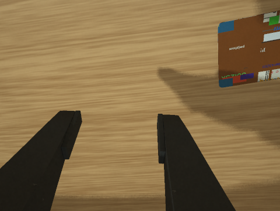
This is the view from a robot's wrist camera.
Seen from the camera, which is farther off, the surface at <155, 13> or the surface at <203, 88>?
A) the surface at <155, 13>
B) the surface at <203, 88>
B)
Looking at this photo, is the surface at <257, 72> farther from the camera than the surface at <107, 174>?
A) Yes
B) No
B)
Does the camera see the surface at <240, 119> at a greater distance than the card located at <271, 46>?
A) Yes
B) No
A)
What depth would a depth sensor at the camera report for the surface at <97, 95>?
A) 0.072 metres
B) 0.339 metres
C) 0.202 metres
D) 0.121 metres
C)
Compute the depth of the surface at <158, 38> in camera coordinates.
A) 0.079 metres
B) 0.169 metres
B)
